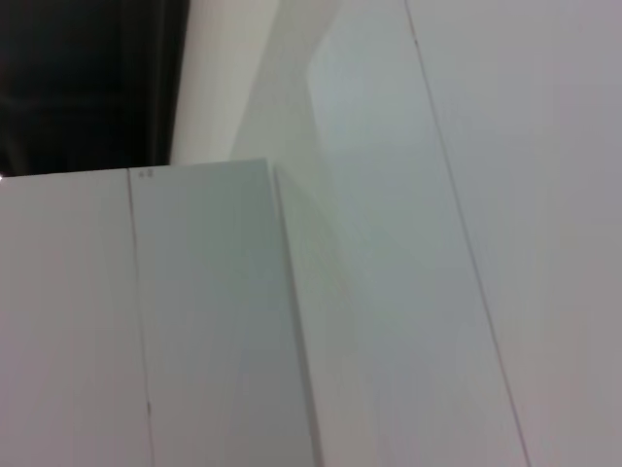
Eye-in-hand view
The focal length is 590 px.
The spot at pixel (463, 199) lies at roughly 0.710 meters from the camera.
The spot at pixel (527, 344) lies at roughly 0.629 meters from the camera.
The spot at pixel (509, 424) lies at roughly 0.667 meters from the camera.
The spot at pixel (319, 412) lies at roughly 1.311 meters from the camera.
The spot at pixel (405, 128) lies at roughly 0.820 meters from the camera.
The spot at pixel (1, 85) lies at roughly 4.149 meters from the camera.
